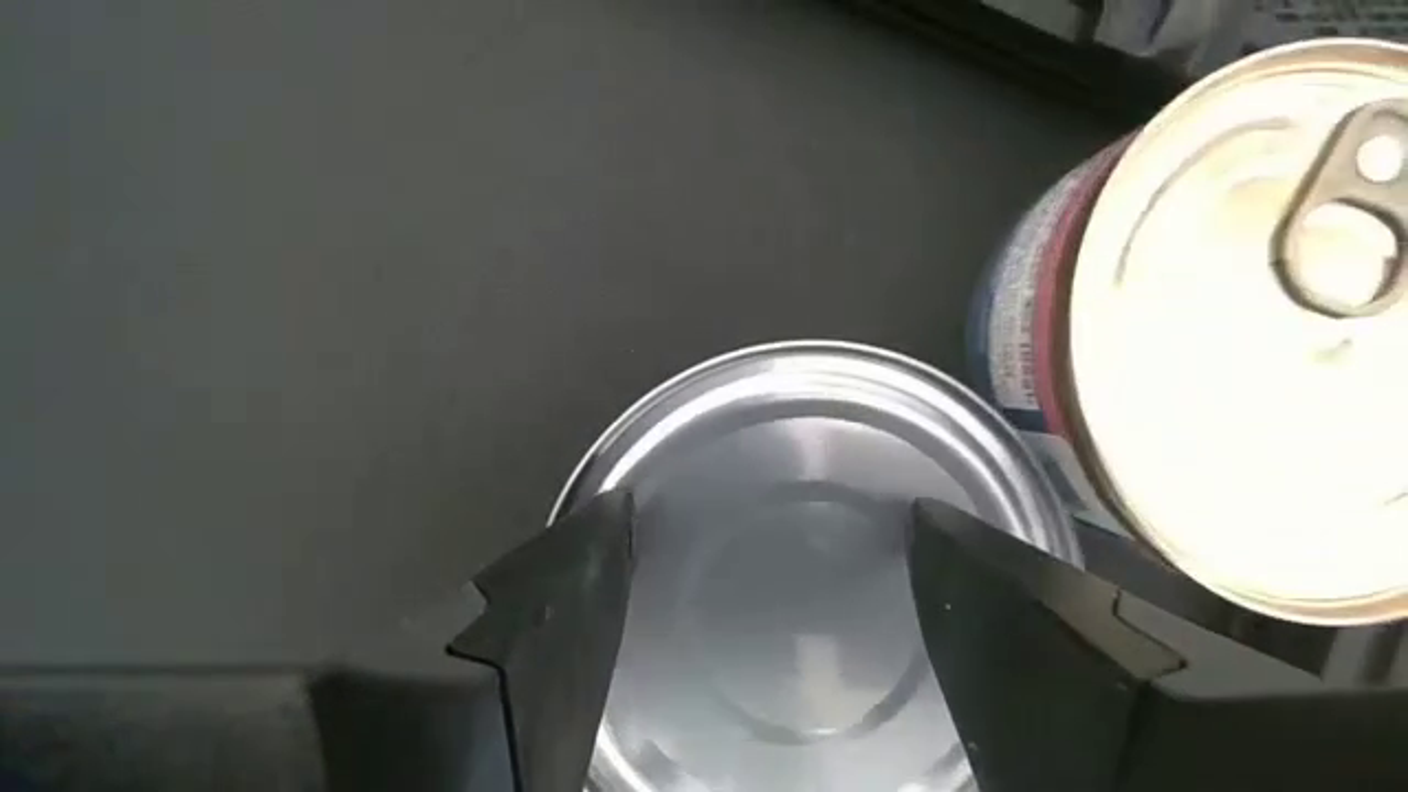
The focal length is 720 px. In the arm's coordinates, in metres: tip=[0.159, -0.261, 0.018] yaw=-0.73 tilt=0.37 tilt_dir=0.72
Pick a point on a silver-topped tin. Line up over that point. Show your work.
Silver-topped tin: pixel (804, 551)
Going straight down, the gripper lands at: (778, 521)
Offset right in the picture ≈ 0.003 m
Offset up in the picture ≈ -0.004 m
Picture right, in the arm's axes = (cos(yaw), sin(yaw)) = (cos(-0.73), sin(-0.73)) = (0.745, -0.667)
Picture up, in the arm's axes = (-sin(yaw), cos(yaw)) = (0.667, 0.745)
Move = offset right × picture right + offset up × picture up = 0.003 × (0.745, -0.667) + (-0.004) × (0.667, 0.745) = (0.000, -0.005) m
New position = tip + move = (0.159, -0.261) + (0.000, -0.005) = (0.159, -0.266) m
Distance to move = √(0.000² + (-0.005)²) = 0.005 m
Lined up before the move (within 0.02 m)? 0.005 < 0.02, so yes
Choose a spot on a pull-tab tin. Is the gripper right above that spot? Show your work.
Pull-tab tin: pixel (1255, 331)
Going straight down, the gripper lands at: (778, 521)
Offset right in the picture ≈ 0.060 m
Offset up in the picture ≈ 0.028 m
Picture right, in the arm's axes = (cos(yaw), sin(yaw)) = (cos(-0.73), sin(-0.73)) = (0.745, -0.667)
Picture up, in the arm's axes = (-sin(yaw), cos(yaw)) = (0.667, 0.745)
Move = offset right × picture right + offset up × picture up = 0.060 × (0.745, -0.667) + 0.028 × (0.667, 0.745) = (0.063, -0.019) m
New position = tip + move = (0.159, -0.261) + (0.063, -0.019) = (0.222, -0.280) m
Distance to move = √(0.063² + (-0.019)²) = 0.066 m
Lined up (within 0.02 m)? 0.066 ≥ 0.02, so no
